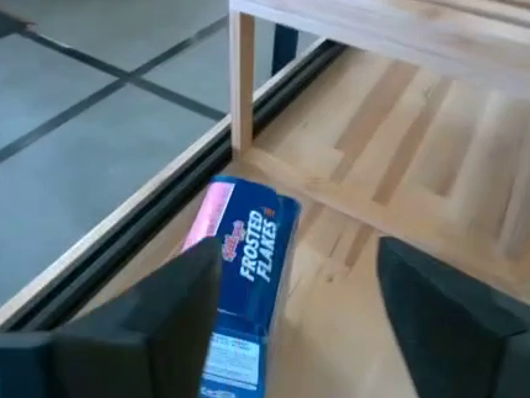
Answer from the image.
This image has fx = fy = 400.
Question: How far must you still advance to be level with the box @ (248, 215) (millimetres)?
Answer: 52 mm

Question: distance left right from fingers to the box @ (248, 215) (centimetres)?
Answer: left: 1.9 cm

